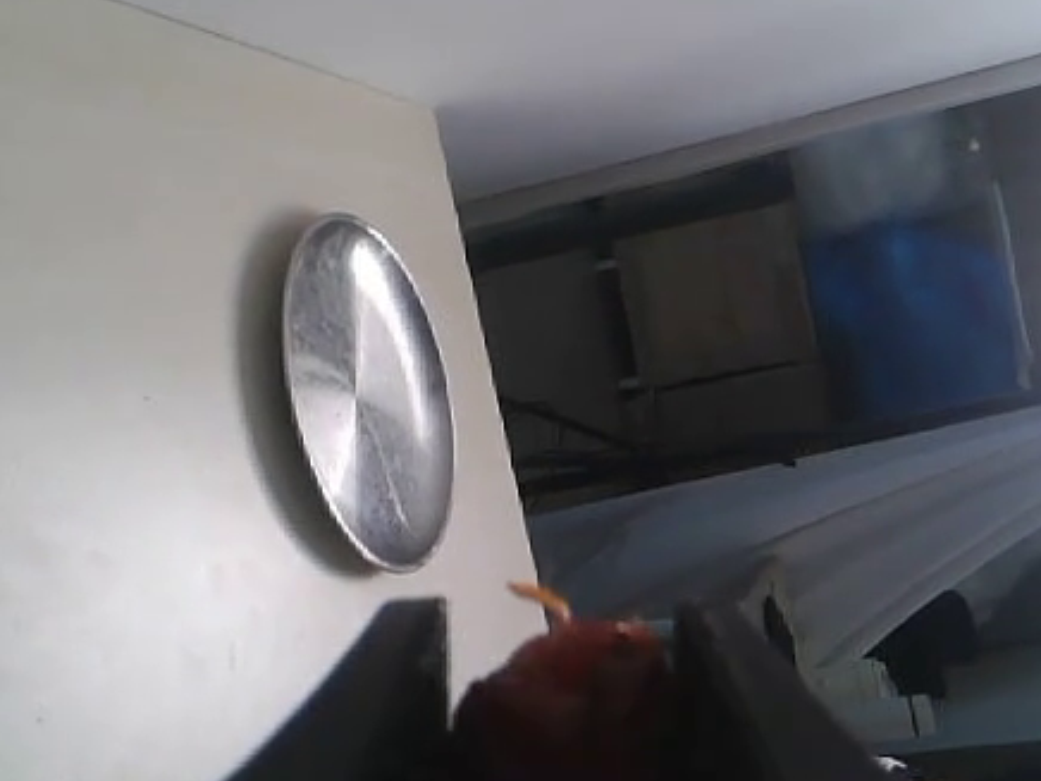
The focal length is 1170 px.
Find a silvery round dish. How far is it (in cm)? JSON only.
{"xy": [359, 342], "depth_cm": 68.1}
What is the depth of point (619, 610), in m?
2.307
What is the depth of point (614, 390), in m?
3.708
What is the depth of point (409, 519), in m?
0.684
